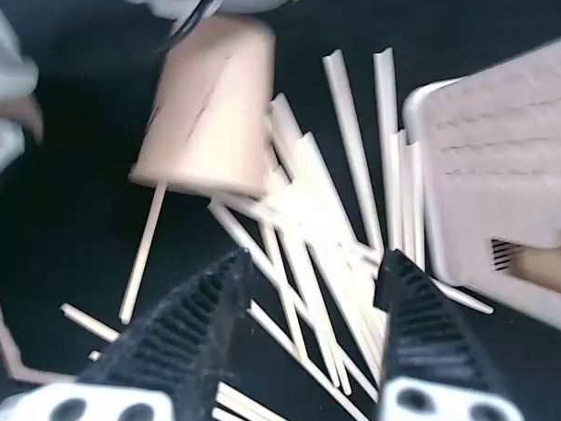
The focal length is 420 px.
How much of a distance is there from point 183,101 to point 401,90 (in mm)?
155

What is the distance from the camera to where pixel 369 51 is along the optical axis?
0.912ft

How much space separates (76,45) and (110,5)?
31 millimetres

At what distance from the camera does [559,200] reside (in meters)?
0.185

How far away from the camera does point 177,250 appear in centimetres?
26.1

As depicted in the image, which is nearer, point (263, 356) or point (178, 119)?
point (178, 119)

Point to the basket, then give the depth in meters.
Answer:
[514, 175], 0.208 meters

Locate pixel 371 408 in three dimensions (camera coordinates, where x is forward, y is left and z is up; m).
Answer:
(0.298, -0.064, -0.140)

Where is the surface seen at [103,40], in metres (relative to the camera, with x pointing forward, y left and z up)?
(0.242, 0.102, 0.099)

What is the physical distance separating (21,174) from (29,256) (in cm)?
4.7

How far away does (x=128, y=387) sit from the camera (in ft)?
0.269

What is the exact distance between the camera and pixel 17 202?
239mm

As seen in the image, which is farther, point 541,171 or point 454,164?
point 454,164

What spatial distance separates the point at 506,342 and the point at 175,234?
10.11 inches

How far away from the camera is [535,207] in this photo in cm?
19.9

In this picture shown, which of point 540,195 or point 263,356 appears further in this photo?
point 263,356

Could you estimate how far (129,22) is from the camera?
24.4 cm

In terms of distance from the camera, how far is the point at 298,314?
282 mm
